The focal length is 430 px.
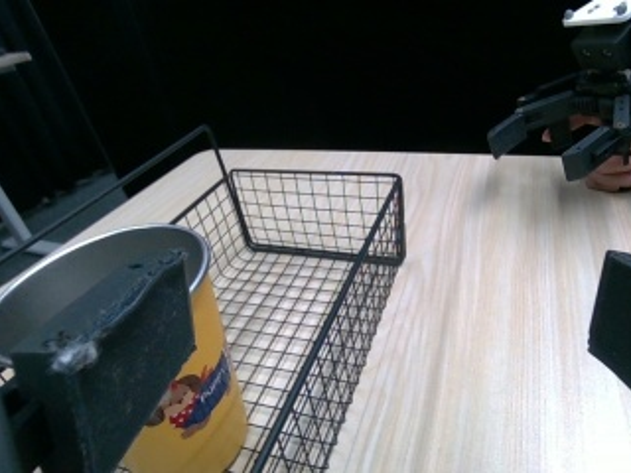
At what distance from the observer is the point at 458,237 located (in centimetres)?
36.0

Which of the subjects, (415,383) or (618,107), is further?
(618,107)

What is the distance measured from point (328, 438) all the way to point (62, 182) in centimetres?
259.4

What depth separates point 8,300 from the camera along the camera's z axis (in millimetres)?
185

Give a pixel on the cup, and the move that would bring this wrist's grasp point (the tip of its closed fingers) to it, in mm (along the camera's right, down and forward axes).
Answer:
(211,365), offset (-64, 49, 79)

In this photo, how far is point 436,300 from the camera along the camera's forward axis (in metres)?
0.30

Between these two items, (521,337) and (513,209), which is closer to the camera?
(521,337)

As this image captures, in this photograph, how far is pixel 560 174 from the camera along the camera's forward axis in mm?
419

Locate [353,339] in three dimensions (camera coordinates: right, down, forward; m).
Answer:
(0.026, 0.068, 0.281)

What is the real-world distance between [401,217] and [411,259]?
0.05m

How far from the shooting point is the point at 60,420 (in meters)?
0.06

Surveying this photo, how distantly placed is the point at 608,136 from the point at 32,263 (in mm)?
2057

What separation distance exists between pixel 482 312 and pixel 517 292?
0.03 metres

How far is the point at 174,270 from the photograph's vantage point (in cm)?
8.2

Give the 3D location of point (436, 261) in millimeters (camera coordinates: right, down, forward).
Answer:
(98, 20, 339)

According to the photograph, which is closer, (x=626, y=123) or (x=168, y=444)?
(x=168, y=444)

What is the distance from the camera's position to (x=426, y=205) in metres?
0.41

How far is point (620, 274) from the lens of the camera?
0.08 metres
